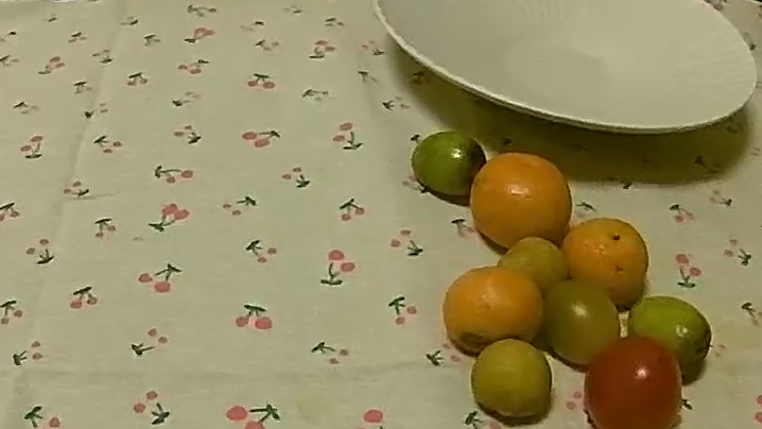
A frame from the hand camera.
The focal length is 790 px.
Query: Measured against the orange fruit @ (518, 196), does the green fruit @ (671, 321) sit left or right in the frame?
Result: Right
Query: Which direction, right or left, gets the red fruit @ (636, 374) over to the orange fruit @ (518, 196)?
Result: Left
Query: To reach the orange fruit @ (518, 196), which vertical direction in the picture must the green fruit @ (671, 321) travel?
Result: Up
